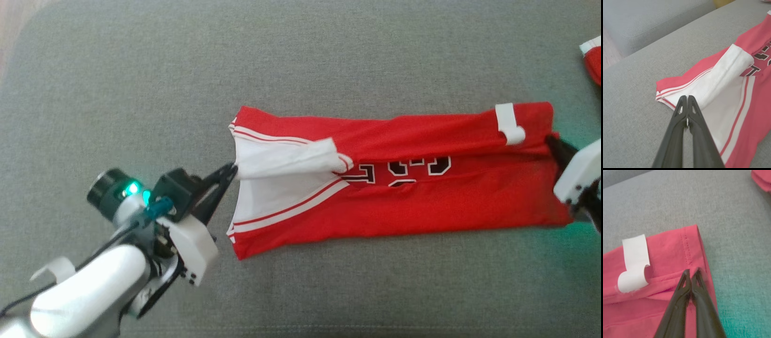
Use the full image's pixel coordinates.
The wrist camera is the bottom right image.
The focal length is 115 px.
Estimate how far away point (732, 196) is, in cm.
14.8
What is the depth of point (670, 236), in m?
0.120
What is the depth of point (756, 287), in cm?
10.6
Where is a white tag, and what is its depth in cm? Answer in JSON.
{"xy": [633, 263], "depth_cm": 11.6}
